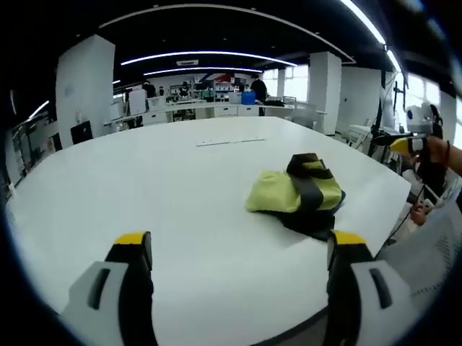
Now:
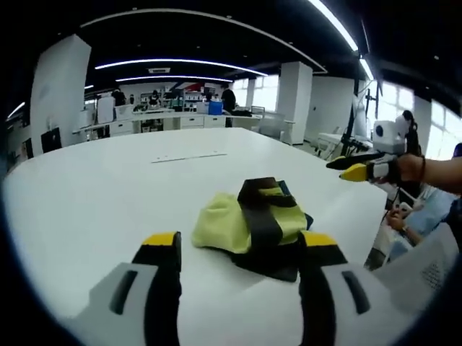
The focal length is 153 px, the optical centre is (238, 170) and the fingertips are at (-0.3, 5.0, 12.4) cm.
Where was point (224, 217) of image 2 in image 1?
[277, 184]
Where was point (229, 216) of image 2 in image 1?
[281, 183]
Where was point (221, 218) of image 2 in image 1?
[274, 185]
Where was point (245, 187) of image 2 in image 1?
[293, 160]
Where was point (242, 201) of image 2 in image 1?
[291, 172]
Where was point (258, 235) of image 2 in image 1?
[306, 196]
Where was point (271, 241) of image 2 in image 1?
[313, 206]
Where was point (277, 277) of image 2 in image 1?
[317, 237]
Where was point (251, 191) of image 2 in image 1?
[298, 164]
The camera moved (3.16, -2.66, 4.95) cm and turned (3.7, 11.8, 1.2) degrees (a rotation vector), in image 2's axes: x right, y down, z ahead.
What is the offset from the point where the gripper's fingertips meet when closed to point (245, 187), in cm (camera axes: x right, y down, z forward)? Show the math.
Same point in image 1: (293, 160)
Lens distortion: small
With the camera's turn undone = (293, 160) rotated by (-3.7, -11.8, -1.2) degrees = (259, 169)
Parallax in y = 169 − 187 = -18 px
Pixels from centre = 169 − 170 = -1 px
Depth = (focal length × move down − pixels from centre × move ahead) ÷ parallax = (153 × (-2.66) − (-1) × 4.95) ÷ (-18) = (-406.98 − (-4.95)) ÷ (-18) = -402.03 ÷ (-18) = 22.3 cm
Right of the camera = (x − centre x) × depth ÷ focal length = (245 − 238) × 22.3 ÷ 153 = 1.0 cm
Down from the camera = (y − centre y) × depth ÷ focal length = (187 − 170) × 22.3 ÷ 153 = 2.5 cm
Offset = (right, down, depth) − fingertips = (1.0, 2.5, 22.3) − (-0.3, 5.0, 12.4) = (1.3, -2.5, 9.9) cm
Is that point where the fingertips would close? no
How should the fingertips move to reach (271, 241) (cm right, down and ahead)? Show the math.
Same point in image 1: (313, 206)
Lens distortion: too large to triangulate
Depth by eye ≈ 16.8 cm
Right of the camera ≈ 4.0 cm
Down from the camera ≈ 8.7 cm
Offset = (right, down, depth) − fingertips = (4.0, 8.7, 16.8) − (-0.3, 5.0, 12.4) = (4.3, 3.7, 4.4) cm
Is that point where the fingertips would close? no
